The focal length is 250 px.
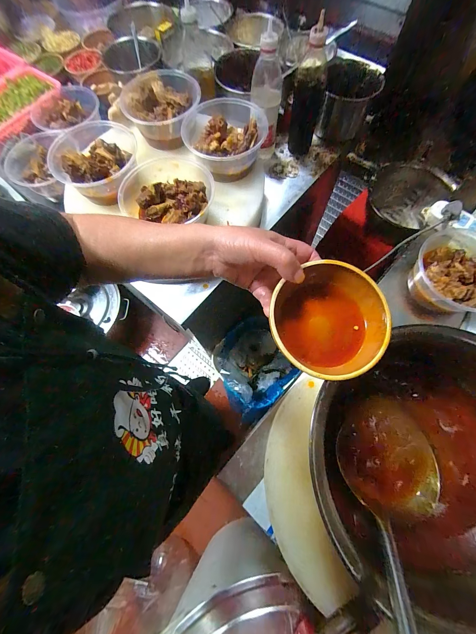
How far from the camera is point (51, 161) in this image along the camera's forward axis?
48.8cm

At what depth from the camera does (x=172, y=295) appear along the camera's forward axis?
0.562m

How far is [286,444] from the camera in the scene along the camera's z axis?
16.78 inches

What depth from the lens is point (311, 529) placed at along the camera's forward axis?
0.371m

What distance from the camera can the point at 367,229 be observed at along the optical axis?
3.480 ft

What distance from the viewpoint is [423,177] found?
34.06 inches

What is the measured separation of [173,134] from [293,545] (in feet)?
2.570

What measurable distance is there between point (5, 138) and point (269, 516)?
106.2 centimetres

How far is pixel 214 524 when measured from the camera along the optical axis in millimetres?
1032

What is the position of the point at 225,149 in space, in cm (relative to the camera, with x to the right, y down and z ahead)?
(-2.5, -35.0, 52.3)

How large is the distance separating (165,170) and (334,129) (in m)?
0.472

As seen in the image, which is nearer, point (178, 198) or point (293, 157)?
point (178, 198)

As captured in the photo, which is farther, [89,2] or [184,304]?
[89,2]

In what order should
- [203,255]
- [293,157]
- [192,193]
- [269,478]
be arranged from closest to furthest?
[203,255]
[269,478]
[192,193]
[293,157]

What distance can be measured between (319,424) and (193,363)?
3.228 ft

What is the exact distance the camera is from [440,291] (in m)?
0.471

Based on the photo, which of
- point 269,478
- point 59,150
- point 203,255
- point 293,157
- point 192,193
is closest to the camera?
point 203,255

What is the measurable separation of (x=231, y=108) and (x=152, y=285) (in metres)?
0.418

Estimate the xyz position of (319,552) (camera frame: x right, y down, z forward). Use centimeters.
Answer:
(11.6, 33.4, 35.6)

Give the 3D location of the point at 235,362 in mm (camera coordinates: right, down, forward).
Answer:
(-11, 180, 987)

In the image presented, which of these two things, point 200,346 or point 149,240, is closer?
point 149,240

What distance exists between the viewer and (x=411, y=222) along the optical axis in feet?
3.230

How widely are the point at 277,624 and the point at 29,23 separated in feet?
5.918
